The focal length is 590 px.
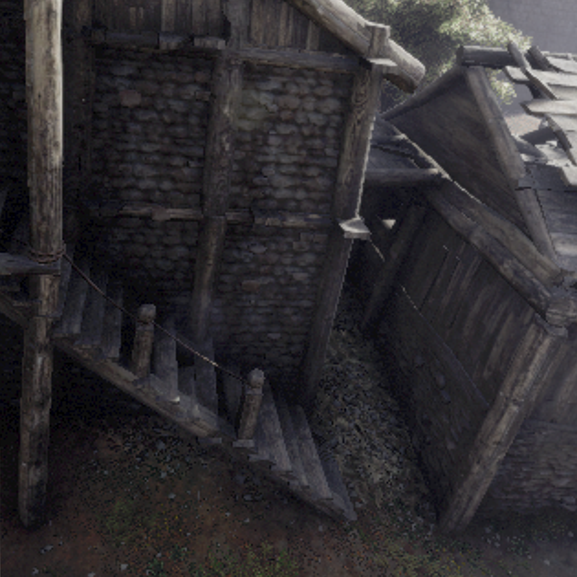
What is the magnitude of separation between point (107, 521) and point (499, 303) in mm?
8081

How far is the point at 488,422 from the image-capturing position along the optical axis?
37.3ft

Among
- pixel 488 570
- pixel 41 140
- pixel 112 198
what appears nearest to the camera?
pixel 41 140

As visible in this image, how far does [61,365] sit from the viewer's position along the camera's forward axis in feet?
37.0

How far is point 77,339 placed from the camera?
8586mm

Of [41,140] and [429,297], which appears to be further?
[429,297]

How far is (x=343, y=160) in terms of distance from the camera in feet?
33.8

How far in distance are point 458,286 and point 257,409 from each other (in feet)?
17.1

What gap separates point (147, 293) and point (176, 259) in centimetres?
92

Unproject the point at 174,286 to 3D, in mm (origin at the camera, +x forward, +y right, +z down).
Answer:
(10994, -2178, -89)

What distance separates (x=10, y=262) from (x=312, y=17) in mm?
5898

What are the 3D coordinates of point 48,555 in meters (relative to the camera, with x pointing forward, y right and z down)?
(10.05, -4.00, 4.31)

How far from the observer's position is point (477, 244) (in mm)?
12094

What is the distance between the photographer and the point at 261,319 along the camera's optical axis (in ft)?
39.1

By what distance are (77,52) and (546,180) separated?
8.64m

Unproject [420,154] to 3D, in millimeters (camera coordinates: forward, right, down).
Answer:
(14767, 3243, -3432)

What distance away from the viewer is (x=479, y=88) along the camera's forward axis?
1221cm

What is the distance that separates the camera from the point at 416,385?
45.6 feet

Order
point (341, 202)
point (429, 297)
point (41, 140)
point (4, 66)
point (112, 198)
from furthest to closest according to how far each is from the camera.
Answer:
point (429, 297)
point (341, 202)
point (112, 198)
point (4, 66)
point (41, 140)

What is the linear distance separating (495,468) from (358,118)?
266 inches

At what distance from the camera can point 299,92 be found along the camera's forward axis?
31.4 feet

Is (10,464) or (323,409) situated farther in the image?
(323,409)

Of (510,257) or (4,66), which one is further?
(510,257)
